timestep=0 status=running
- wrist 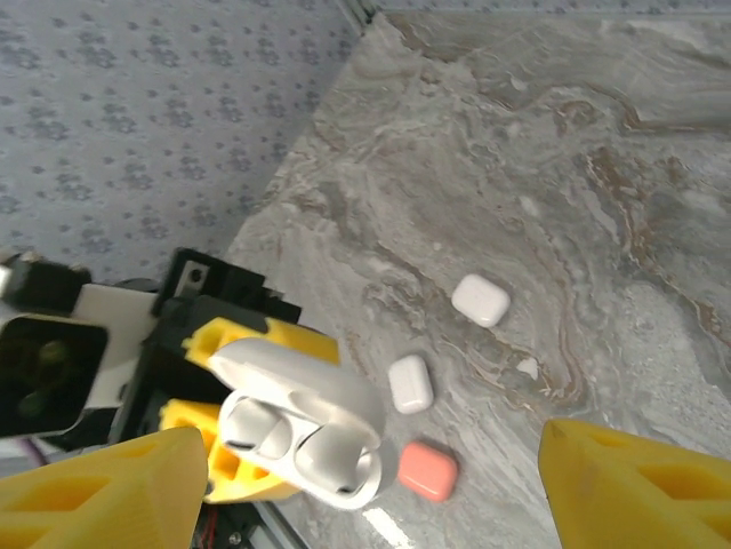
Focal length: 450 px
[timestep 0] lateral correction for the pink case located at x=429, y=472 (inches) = right 2.4
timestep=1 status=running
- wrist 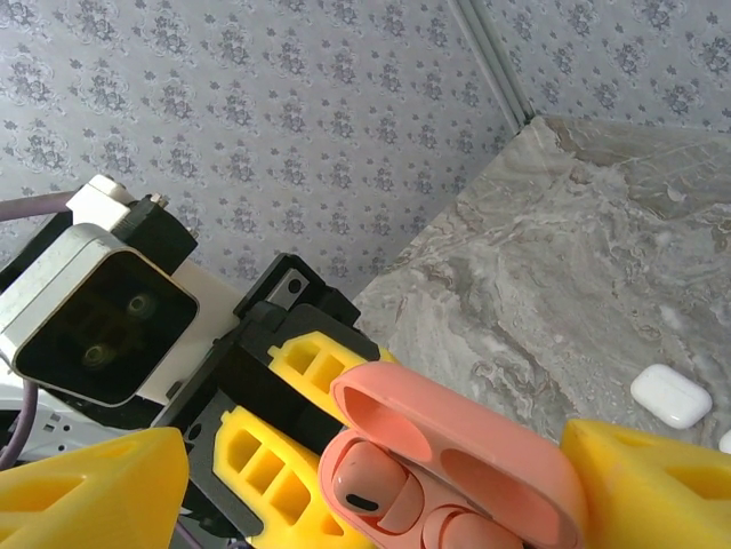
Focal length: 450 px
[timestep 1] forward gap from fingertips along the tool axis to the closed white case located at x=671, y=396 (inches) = 9.6
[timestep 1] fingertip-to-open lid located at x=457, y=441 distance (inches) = 0.7
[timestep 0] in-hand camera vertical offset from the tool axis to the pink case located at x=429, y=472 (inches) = down 11.2
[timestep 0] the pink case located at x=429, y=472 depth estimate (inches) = 17.0
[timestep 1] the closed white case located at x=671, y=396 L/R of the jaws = right
